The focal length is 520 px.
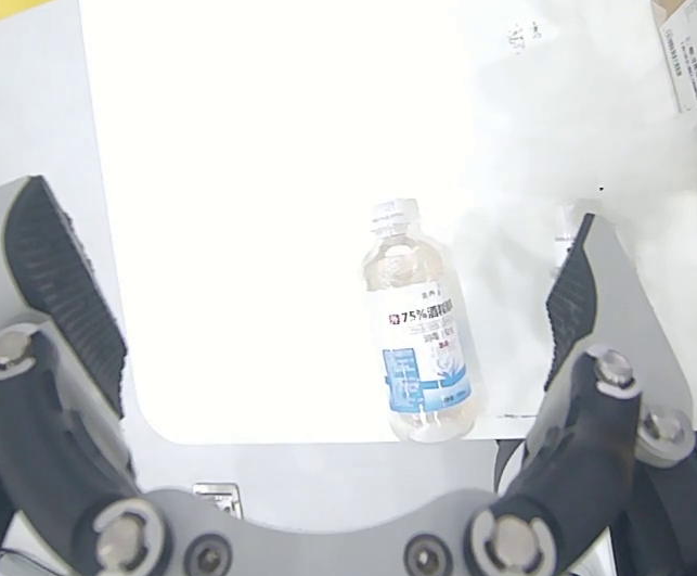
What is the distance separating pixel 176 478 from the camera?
1.27 m

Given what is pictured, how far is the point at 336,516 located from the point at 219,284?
2.783 feet

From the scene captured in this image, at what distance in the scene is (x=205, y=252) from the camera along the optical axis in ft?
1.59

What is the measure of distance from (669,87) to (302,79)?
28.6 cm

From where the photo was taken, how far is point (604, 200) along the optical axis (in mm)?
391

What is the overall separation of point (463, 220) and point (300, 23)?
8.71 inches

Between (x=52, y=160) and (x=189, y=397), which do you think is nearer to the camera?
(x=189, y=397)

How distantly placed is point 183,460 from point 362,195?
102.8 centimetres

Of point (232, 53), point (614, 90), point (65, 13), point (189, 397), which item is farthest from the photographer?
point (65, 13)

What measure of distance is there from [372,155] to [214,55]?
0.18m

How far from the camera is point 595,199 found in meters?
0.39

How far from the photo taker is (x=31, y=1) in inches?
46.54

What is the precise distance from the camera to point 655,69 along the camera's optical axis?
0.36 m

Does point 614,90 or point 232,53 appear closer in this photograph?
point 614,90

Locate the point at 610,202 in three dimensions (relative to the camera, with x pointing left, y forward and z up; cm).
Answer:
(-19.8, 39.0, 6.4)

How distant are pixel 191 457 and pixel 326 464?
32.8 centimetres

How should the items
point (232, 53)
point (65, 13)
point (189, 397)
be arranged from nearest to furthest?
point (232, 53) → point (189, 397) → point (65, 13)

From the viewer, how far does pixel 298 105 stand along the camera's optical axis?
436 mm

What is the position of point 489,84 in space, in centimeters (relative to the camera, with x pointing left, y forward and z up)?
(-11.3, 39.5, 16.0)

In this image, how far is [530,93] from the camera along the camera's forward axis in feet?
1.28

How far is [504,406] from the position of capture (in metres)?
0.44

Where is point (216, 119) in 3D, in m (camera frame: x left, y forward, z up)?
(0.123, 0.458, 0.154)

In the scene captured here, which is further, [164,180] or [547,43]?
[164,180]
